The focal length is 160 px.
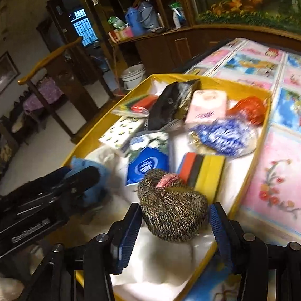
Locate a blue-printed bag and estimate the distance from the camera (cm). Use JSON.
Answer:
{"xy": [223, 137], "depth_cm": 16.0}

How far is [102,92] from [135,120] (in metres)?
2.578

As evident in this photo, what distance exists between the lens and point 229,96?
220 millimetres

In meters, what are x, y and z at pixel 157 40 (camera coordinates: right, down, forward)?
(0.023, -0.999, 1.237)

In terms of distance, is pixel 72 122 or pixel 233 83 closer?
pixel 233 83

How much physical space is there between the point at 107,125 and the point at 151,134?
96 millimetres

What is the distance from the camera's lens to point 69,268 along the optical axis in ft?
0.194

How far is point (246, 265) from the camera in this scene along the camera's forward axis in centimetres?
4.9

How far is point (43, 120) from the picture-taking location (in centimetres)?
309.7

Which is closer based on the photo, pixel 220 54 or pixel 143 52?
pixel 220 54

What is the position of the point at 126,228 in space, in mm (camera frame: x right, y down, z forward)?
(-15, 44, 85)

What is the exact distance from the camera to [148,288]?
0.115 meters

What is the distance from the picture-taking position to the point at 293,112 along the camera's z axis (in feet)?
0.597

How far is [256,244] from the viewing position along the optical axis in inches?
2.24

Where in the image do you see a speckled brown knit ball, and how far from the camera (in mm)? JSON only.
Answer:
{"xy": [173, 208], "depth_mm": 110}

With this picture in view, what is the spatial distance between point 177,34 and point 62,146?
1.907 m

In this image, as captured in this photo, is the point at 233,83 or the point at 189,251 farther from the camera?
the point at 233,83

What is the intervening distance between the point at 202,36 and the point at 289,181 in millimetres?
1388

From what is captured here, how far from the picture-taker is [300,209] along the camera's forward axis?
10.5 cm
